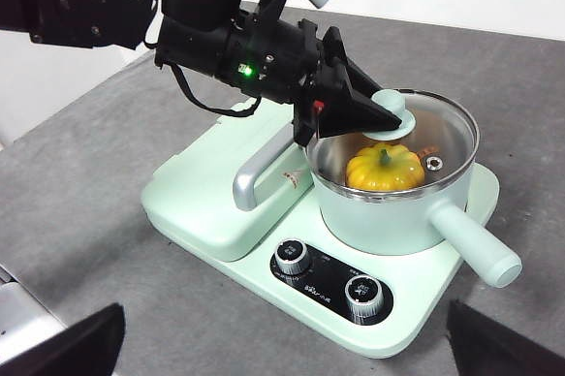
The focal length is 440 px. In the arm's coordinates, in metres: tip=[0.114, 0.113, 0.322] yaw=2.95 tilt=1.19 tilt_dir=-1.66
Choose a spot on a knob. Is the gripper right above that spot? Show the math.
Knob: at (364, 290)
Where the gripper would land: below the picture
Offset right in the picture ≈ 0.016 m
Offset up in the picture ≈ 0.167 m
Picture right, in the arm's axes = (cos(yaw), sin(yaw)) = (cos(2.95), sin(2.95)) = (-0.982, 0.190)
Picture up, in the arm's axes = (-sin(yaw), cos(yaw)) = (-0.190, -0.982)
Move = offset right × picture right + offset up × picture up = 0.016 × (-0.982, 0.190) + 0.167 × (-0.190, -0.982) = (-0.047, -0.161) m
Goal = tip + move = (0.114, 0.113) + (-0.047, -0.161) = (0.067, -0.048) m
Length of the move = √((-0.047)² + (-0.161)²) = 0.168 m
Lined up (within 0.02 m)? 0.168 ≥ 0.02, so no
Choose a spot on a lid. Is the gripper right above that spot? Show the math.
Lid: at (444, 138)
Where the gripper would land: below the picture
Offset right in the picture ≈ 0.114 m
Offset up in the picture ≈ 0.287 m
Picture right, in the arm's axes = (cos(yaw), sin(yaw)) = (cos(2.95), sin(2.95)) = (-0.982, 0.190)
Picture up, in the arm's axes = (-sin(yaw), cos(yaw)) = (-0.190, -0.982)
Move = offset right × picture right + offset up × picture up = 0.114 × (-0.982, 0.190) + 0.287 × (-0.190, -0.982) = (-0.166, -0.260) m
Goal = tip + move = (0.114, 0.113) + (-0.166, -0.260) = (-0.052, -0.147) m
Length of the move = √((-0.166)² + (-0.260)²) = 0.308 m
Lined up (within 0.02 m)? 0.308 ≥ 0.02, so no
